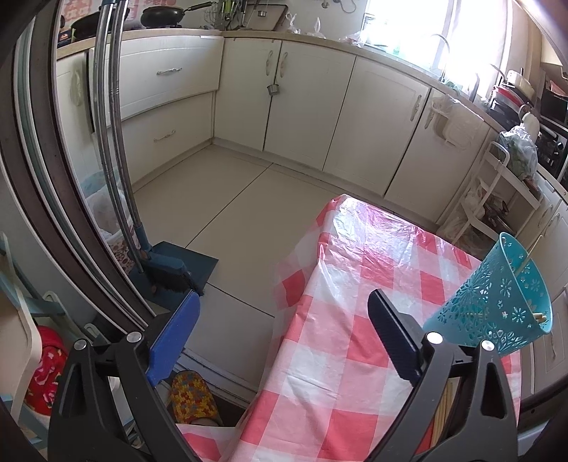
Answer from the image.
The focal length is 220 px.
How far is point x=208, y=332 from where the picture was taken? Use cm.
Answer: Around 58 cm.
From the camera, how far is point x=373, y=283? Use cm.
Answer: 27 cm.
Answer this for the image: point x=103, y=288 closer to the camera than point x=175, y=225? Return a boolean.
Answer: True
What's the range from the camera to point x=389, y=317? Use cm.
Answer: 8 cm from the camera.
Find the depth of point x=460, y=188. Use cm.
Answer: 84 cm from the camera.
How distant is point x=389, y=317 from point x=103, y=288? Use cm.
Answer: It's about 30 cm.
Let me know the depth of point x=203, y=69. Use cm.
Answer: I'd say 84 cm.
